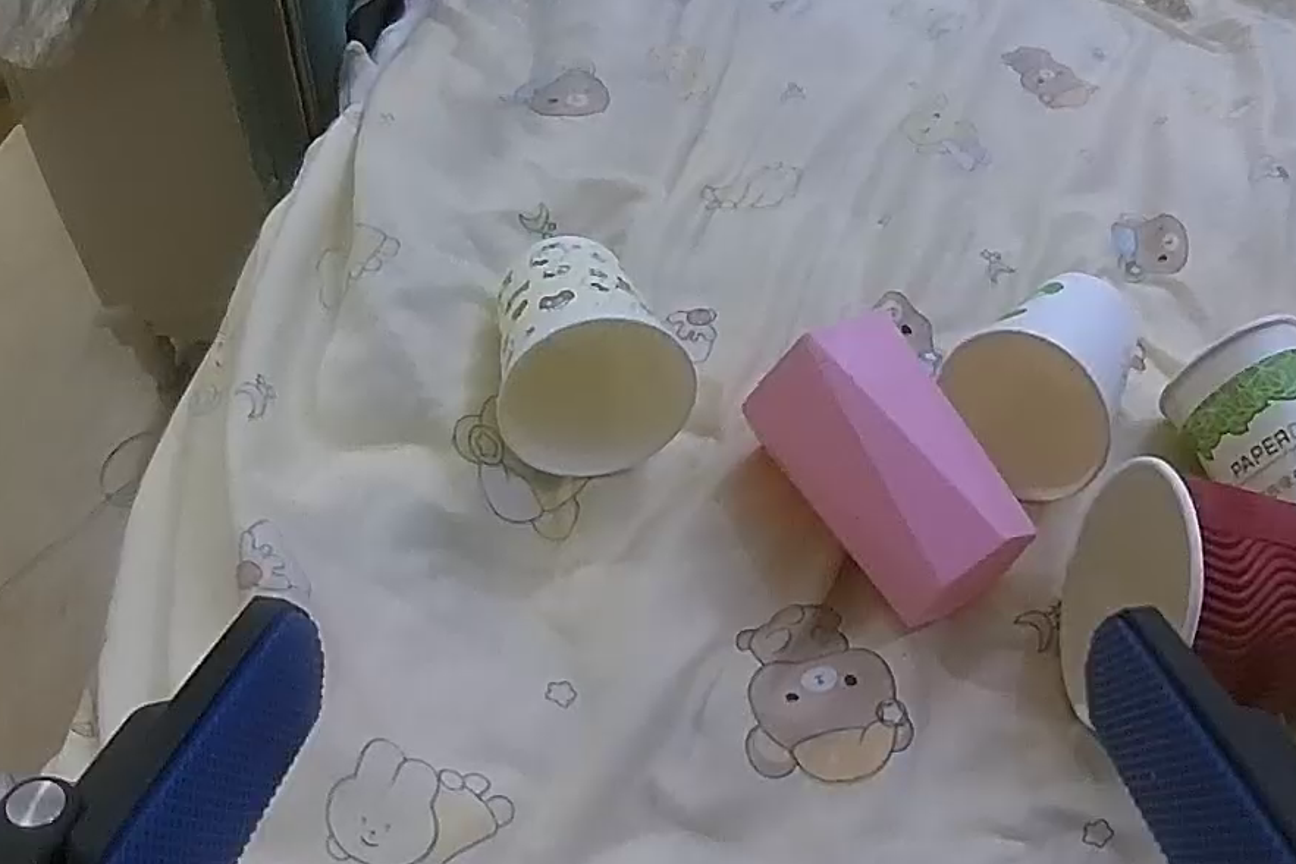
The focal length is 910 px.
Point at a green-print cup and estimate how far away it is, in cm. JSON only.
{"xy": [579, 352], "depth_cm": 30.1}
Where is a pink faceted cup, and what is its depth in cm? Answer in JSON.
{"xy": [887, 486], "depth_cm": 27.8}
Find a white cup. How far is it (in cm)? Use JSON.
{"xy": [1044, 387], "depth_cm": 30.2}
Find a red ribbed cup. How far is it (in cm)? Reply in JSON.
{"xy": [1276, 590], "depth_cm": 21.8}
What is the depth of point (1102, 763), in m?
0.244
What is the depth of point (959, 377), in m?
0.323
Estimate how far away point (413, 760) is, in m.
0.225
